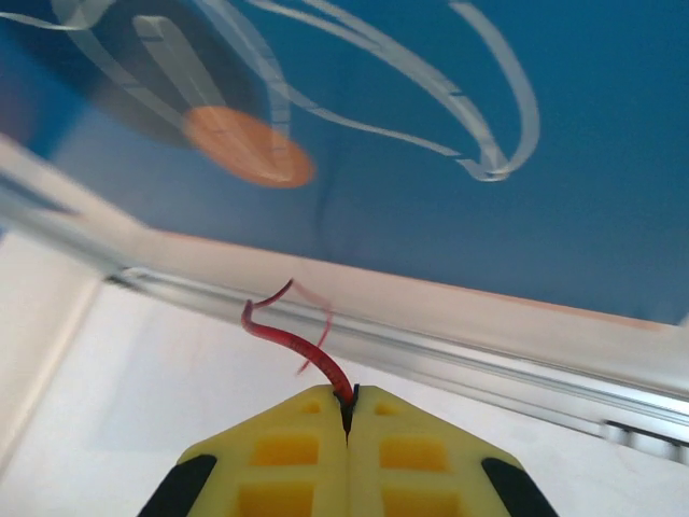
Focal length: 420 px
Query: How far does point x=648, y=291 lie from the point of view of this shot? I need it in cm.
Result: 18.6cm.
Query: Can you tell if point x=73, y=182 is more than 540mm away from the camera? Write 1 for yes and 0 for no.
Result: 0
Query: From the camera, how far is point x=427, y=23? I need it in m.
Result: 0.099m.
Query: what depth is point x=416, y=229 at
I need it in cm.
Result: 20.9cm.
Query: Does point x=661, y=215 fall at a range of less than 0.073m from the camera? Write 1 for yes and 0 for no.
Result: 0
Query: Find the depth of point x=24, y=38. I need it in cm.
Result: 16.7cm.
